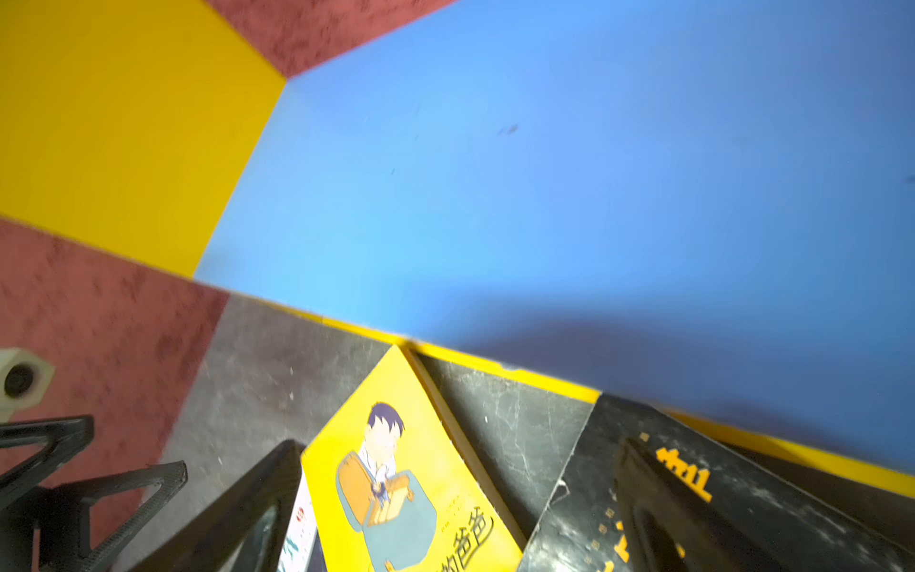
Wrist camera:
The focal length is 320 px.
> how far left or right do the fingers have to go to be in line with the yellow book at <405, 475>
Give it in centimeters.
left: 3.3 centimeters
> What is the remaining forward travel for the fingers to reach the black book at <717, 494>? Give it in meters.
approximately 0.030 meters
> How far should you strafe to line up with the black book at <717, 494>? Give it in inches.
right: 5.1 inches
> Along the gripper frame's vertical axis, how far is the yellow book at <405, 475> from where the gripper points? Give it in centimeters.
down: 14.8 centimeters
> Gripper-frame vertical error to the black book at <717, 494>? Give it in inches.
down: 2.7 inches
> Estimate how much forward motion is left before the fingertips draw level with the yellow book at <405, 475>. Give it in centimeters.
approximately 9.4 centimeters
